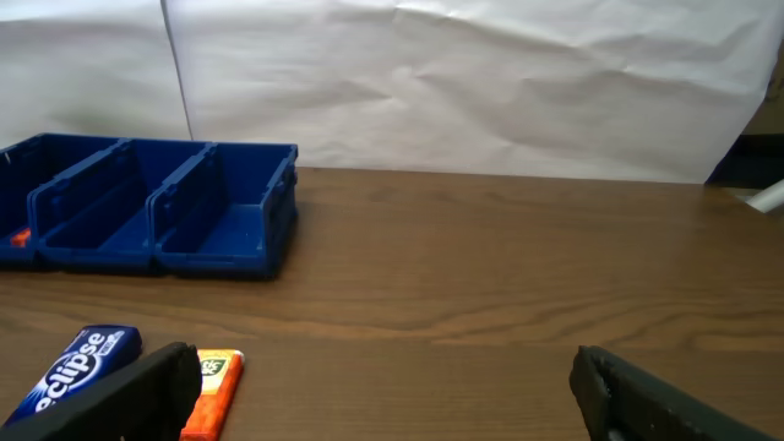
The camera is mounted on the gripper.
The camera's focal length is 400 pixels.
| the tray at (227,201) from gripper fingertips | 15.7in |
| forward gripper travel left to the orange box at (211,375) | 3.3in |
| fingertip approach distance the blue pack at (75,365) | 2.9in |
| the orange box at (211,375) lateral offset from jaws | 4.8in left |
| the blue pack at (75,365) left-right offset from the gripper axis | 7.9in left |
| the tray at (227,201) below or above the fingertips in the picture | above |
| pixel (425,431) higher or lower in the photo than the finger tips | lower |
